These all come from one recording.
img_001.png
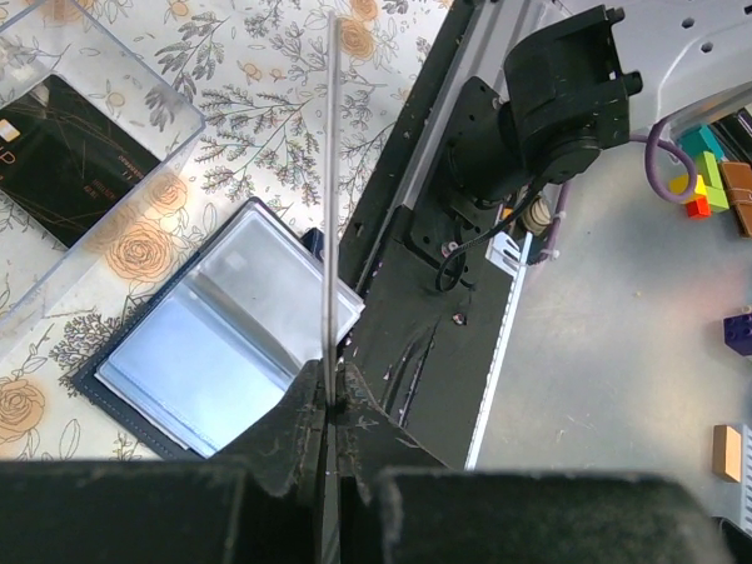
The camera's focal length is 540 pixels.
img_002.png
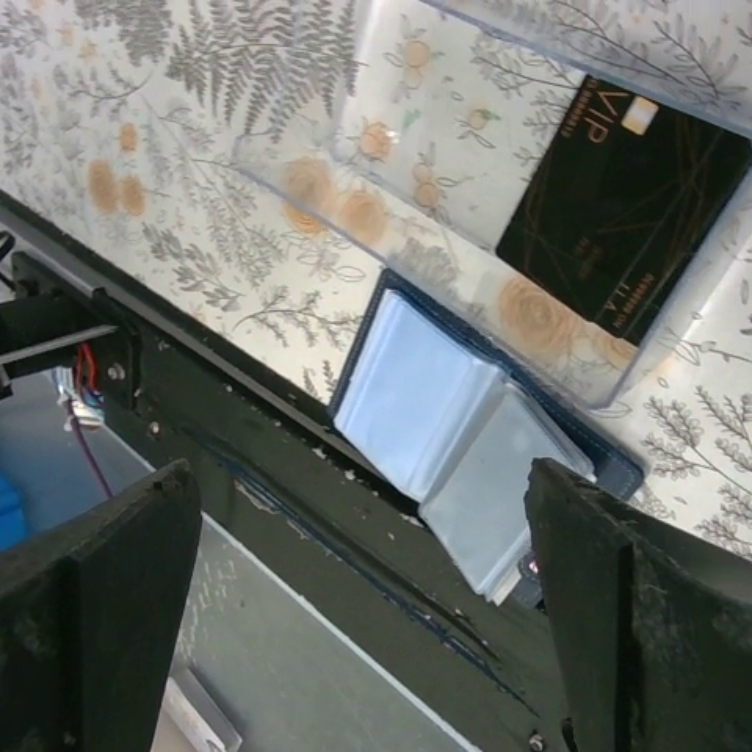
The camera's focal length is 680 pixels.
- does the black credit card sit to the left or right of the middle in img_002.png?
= right
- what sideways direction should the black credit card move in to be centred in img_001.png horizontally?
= right
